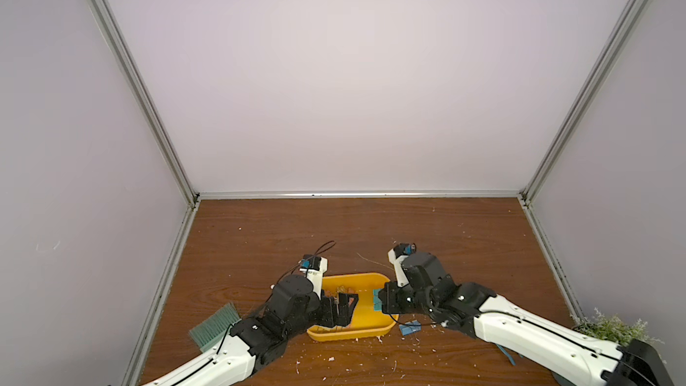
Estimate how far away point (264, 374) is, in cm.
85.1
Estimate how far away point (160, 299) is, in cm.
104.2
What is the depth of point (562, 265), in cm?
110.9
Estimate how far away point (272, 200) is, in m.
1.24
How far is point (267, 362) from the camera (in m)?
0.59
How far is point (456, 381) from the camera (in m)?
0.84
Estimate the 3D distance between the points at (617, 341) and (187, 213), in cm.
126.5
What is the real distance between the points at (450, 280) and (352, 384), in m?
0.38
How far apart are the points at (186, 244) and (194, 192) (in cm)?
24.4
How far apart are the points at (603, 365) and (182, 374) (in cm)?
54.5
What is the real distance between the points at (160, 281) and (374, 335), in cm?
67.0
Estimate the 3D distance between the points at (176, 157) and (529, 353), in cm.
109.7
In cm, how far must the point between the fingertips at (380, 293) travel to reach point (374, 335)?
14.2
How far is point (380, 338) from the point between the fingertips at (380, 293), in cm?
15.4
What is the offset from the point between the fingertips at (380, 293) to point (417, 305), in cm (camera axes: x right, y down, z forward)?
5.2, -0.5, -15.4
